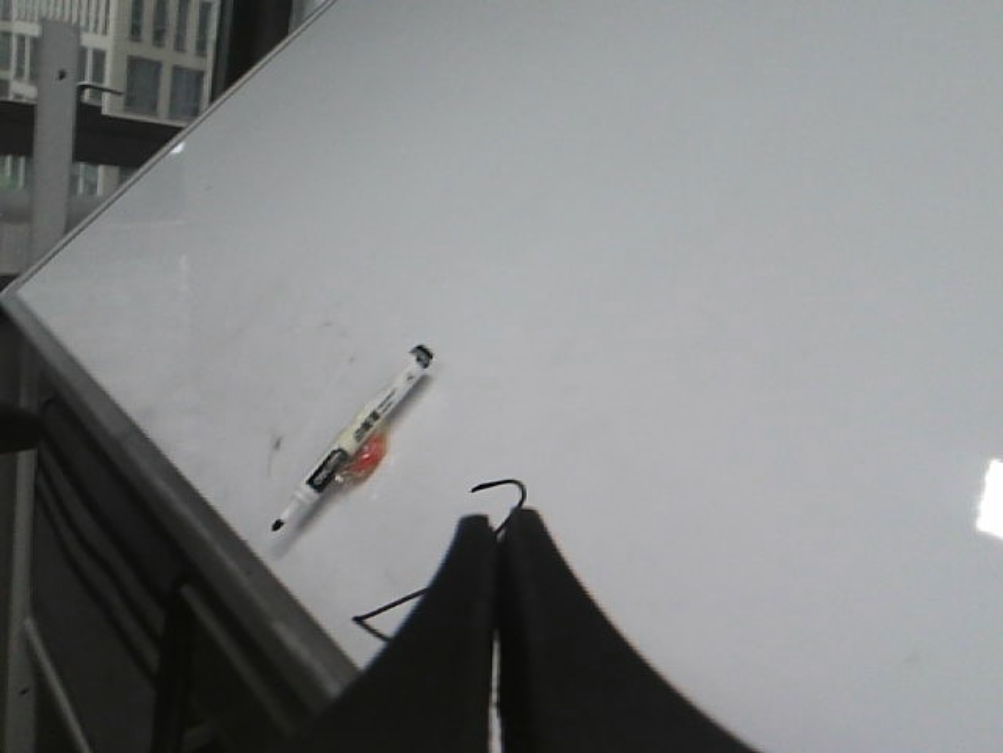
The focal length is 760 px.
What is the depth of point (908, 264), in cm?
38.4
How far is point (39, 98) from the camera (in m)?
0.830
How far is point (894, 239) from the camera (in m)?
0.396
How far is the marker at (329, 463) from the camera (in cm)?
43.7
